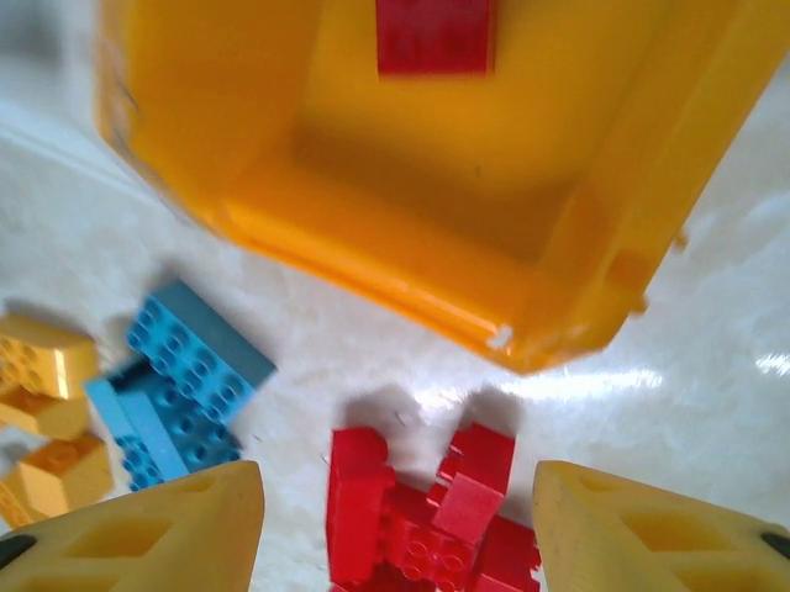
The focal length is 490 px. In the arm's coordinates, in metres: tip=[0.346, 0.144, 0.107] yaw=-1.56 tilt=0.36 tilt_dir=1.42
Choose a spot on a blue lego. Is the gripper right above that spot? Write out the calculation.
Blue lego: pixel (193, 348)
Going straight down, the gripper lands at: (464, 349)
Gap right in the image ~ -0.123 m
Gap up in the image ~ -0.032 m
Image right, in the arm's axes = (cos(yaw), sin(yaw)) = (cos(-1.56), sin(-1.56)) = (0.011, -1.000)
Image up, in the arm's axes = (-sin(yaw), cos(yaw)) = (1.000, 0.011)
Move = gap right * image right + gap up * image up = -0.123 * (0.011, -1.000) + (-0.032) * (1.000, 0.011) = (-0.033, 0.123) m
Goal = tip + move = (0.346, 0.144) + (-0.033, 0.123) = (0.313, 0.267) m
Length of the move = sqrt((-0.033)**2 + 0.123**2) = 0.127 m
Lined up (within 0.02 m)? 0.127 >= 0.02, so no
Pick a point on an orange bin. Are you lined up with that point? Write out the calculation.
Orange bin: pixel (506, 206)
Going straight down, the gripper lands at: (464, 349)
Gap right in the image ~ 0.004 m
Gap up in the image ~ 0.036 m
Image right, in the arm's axes = (cos(yaw), sin(yaw)) = (cos(-1.56), sin(-1.56)) = (0.011, -1.000)
Image up, in the arm's axes = (-sin(yaw), cos(yaw)) = (1.000, 0.011)
Move = gap right * image right + gap up * image up = 0.004 * (0.011, -1.000) + 0.036 * (1.000, 0.011) = (0.036, -0.004) m
Goal = tip + move = (0.346, 0.144) + (0.036, -0.004) = (0.382, 0.140) m
Length of the move = sqrt(0.036**2 + (-0.004)**2) = 0.036 m
Lined up (within 0.02 m)? 0.036 >= 0.02, so no
